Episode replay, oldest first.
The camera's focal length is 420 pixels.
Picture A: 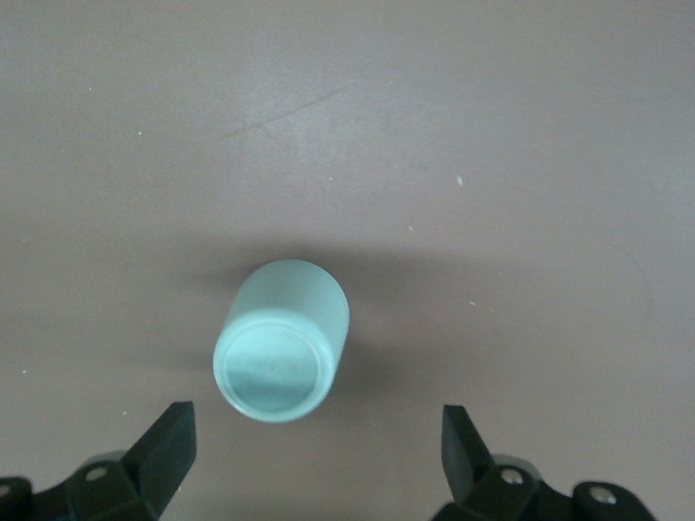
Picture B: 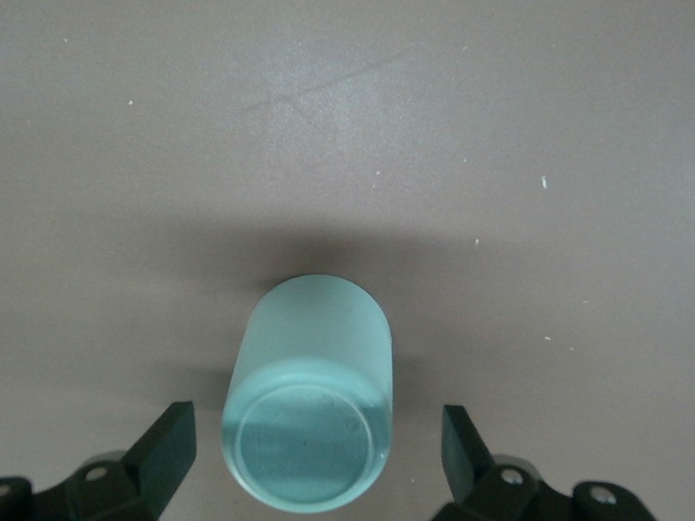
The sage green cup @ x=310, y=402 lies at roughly 5.1 inches from the camera.
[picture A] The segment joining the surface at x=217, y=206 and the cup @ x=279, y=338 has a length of 4.5 inches.
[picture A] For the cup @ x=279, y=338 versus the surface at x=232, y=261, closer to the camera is the cup @ x=279, y=338.
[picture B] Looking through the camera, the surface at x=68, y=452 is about 8.8 inches away.
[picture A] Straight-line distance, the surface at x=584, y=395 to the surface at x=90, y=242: 13.4 inches.
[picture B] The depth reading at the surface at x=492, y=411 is 8.8 inches.
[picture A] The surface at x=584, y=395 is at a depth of 11.3 inches.
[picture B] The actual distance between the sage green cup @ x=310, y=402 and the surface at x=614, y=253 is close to 6.8 inches.
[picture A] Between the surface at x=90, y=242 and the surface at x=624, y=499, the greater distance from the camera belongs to the surface at x=90, y=242.
